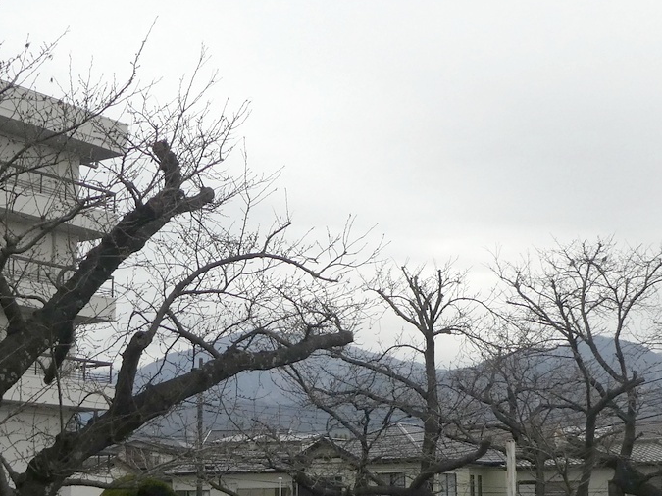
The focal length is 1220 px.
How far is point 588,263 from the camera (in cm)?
2212

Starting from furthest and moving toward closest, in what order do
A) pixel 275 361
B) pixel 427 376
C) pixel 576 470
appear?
pixel 576 470 > pixel 427 376 > pixel 275 361

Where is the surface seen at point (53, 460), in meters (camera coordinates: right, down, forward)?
(-2.95, 2.27, 12.73)

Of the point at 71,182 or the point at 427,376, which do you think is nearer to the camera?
the point at 71,182

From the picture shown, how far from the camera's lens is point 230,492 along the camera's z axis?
15577 millimetres

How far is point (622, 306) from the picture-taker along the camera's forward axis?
22.0 metres

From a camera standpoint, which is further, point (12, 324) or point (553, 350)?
point (553, 350)

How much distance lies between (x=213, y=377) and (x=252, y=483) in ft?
94.4

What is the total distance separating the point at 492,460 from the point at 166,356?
30.4 m

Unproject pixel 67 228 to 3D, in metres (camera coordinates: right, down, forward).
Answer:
(-3.51, -0.25, 15.92)

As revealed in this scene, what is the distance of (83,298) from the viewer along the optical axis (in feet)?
43.2

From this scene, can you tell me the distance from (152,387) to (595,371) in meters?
11.9

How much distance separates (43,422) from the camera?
1230 inches

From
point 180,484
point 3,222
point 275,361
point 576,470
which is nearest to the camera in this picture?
point 3,222

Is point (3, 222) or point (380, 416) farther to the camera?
point (380, 416)

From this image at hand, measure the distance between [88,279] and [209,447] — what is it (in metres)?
2.86

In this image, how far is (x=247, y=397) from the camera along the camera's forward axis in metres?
18.2

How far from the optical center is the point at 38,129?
13066 mm

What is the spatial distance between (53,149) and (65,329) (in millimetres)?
2640

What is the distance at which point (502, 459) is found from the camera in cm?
3648

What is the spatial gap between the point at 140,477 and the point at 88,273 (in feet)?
7.41

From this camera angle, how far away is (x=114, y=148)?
13.6 meters

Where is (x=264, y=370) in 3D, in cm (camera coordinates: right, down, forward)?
(-80, 147, 1460)
